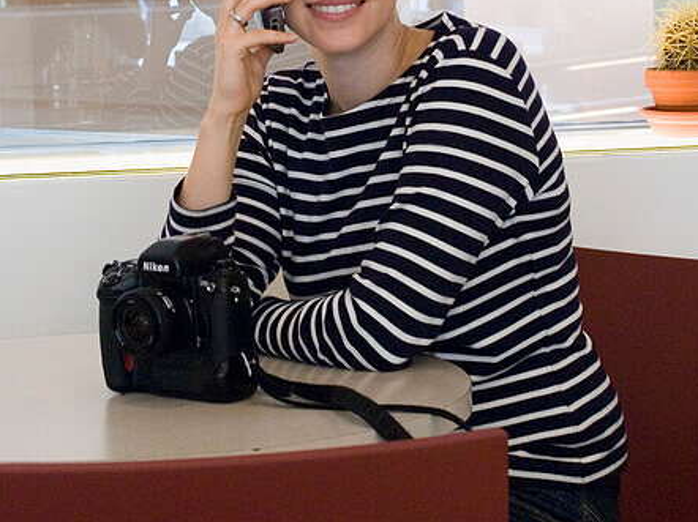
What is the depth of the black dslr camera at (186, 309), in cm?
182.6
